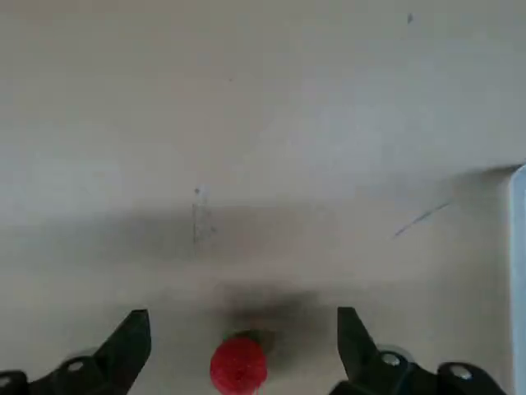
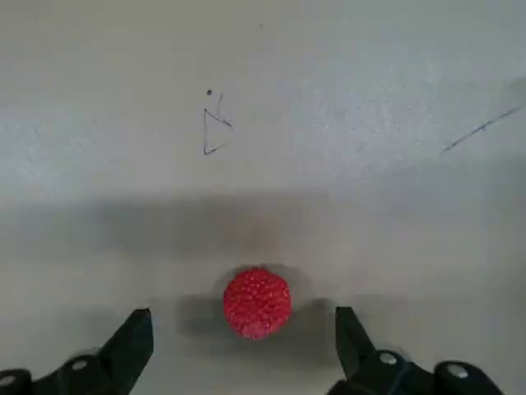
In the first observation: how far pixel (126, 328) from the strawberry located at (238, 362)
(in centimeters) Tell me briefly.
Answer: My estimate is 6.9 centimetres.
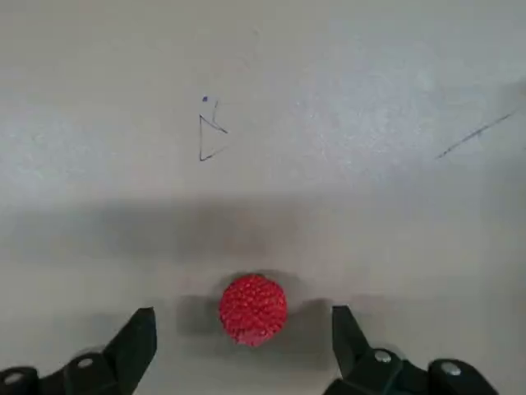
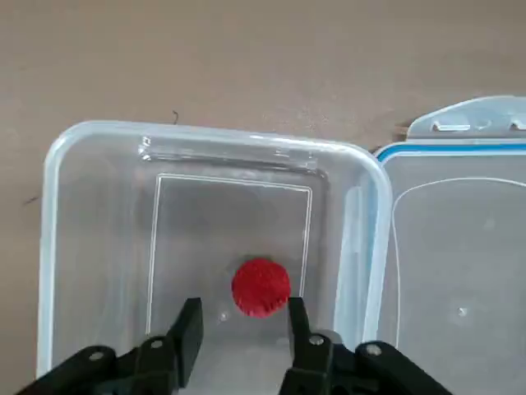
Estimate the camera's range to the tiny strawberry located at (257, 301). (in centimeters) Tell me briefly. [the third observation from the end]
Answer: I'd say 14.2 centimetres.
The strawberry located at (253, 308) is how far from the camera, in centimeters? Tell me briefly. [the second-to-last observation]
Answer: Approximately 14.2 centimetres.
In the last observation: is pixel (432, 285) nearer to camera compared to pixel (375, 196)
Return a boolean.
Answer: False
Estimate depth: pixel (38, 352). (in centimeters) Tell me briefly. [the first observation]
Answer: It's roughly 19.2 centimetres from the lens.
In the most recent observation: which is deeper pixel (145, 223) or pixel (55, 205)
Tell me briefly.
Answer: The more distant is pixel (145, 223).
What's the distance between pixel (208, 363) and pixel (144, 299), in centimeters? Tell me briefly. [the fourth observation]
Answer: approx 5.4 centimetres
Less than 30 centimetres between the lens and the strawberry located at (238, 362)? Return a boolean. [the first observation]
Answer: True
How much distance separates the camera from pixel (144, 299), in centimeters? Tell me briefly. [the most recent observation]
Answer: The camera is 18.5 centimetres from pixel (144, 299).
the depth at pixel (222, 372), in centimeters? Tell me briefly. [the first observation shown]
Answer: I'd estimate 16.6 centimetres.
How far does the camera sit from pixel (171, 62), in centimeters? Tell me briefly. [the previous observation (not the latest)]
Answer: Approximately 15.4 centimetres.
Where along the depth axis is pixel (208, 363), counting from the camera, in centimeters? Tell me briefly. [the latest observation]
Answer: Approximately 18.9 centimetres.
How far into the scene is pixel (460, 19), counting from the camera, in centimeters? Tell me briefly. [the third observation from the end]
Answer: Around 14.8 centimetres.
